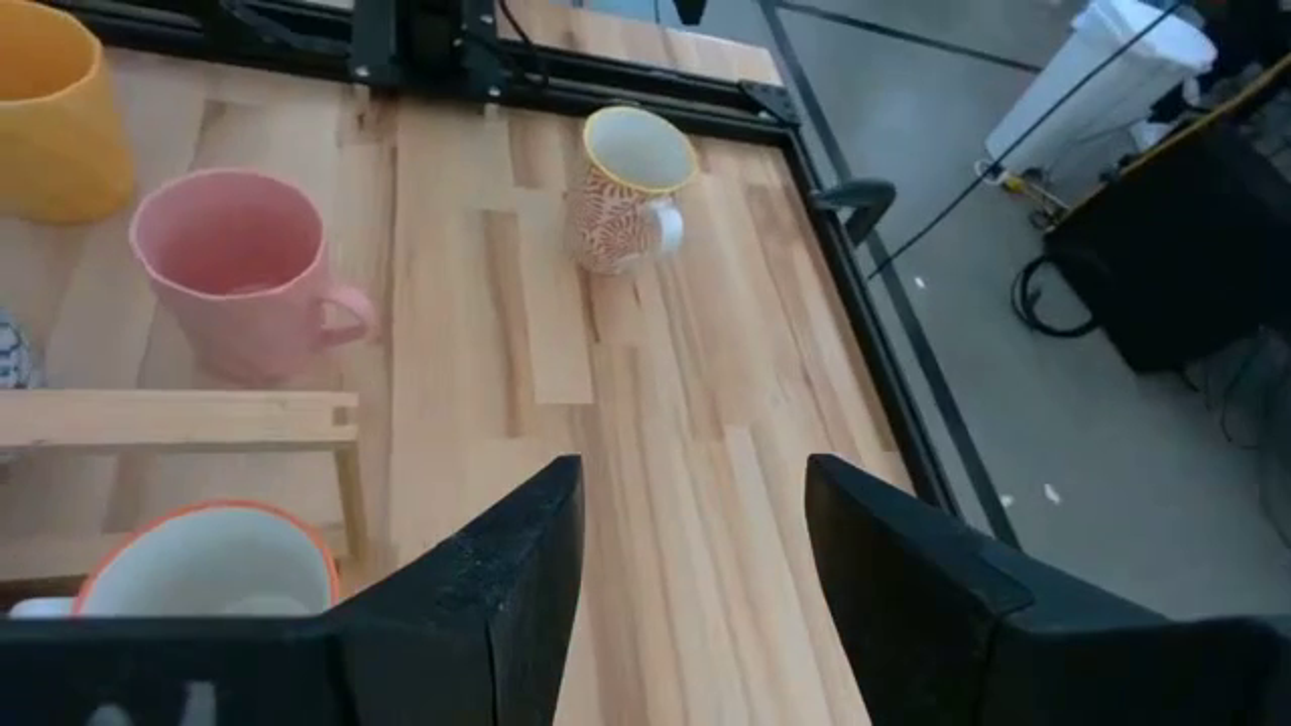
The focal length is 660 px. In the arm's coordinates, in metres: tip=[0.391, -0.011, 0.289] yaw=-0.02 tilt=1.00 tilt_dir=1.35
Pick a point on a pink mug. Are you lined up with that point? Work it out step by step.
Pink mug: pixel (226, 228)
Spot straight below the gripper: (490, 715)
Gap right in the image ≈ -0.187 m
Gap up in the image ≈ 0.224 m
Image right, in the arm's axes = (cos(yaw), sin(yaw)) = (cos(-0.02), sin(-0.02)) = (1.000, -0.020)
Image up, in the arm's axes = (-sin(yaw), cos(yaw)) = (0.020, 1.000)
Move = gap right * image right + gap up * image up = -0.187 * (1.000, -0.020) + 0.224 * (0.020, 1.000) = (-0.183, 0.228) m
Goal = tip + move = (0.391, -0.011) + (-0.183, 0.228) = (0.208, 0.217) m
Length of the move = sqrt((-0.183)^2 + 0.228^2) = 0.292 m
Lined up (within 0.02 m)? 0.292 >= 0.02, so no
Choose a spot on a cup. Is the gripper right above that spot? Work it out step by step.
Cup: pixel (626, 218)
Spot straight below the gripper: (490, 715)
Gap right in the image ≈ 0.043 m
Gap up in the image ≈ 0.303 m
Image right, in the arm's axes = (cos(yaw), sin(yaw)) = (cos(-0.02), sin(-0.02)) = (1.000, -0.020)
Image up, in the arm's axes = (-sin(yaw), cos(yaw)) = (0.020, 1.000)
Move = gap right * image right + gap up * image up = 0.043 * (1.000, -0.020) + 0.303 * (0.020, 1.000) = (0.049, 0.302) m
Goal = tip + move = (0.391, -0.011) + (0.049, 0.302) = (0.440, 0.291) m
Length of the move = sqrt(0.049^2 + 0.302^2) = 0.306 m
Lined up (within 0.02 m)? 0.306 >= 0.02, so no
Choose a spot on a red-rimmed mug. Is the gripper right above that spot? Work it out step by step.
Red-rimmed mug: pixel (226, 561)
Spot straight below the gripper: (490, 715)
Gap right in the image ≈ -0.124 m
Gap up in the image ≈ 0.041 m
Image right, in the arm's axes = (cos(yaw), sin(yaw)) = (cos(-0.02), sin(-0.02)) = (1.000, -0.020)
Image up, in the arm's axes = (-sin(yaw), cos(yaw)) = (0.020, 1.000)
Move = gap right * image right + gap up * image up = -0.124 * (1.000, -0.020) + 0.041 * (0.020, 1.000) = (-0.123, 0.043) m
Goal = tip + move = (0.391, -0.011) + (-0.123, 0.043) = (0.268, 0.032) m
Length of the move = sqrt((-0.123)^2 + 0.043^2) = 0.130 m
Lined up (within 0.02 m)? 0.130 >= 0.02, so no
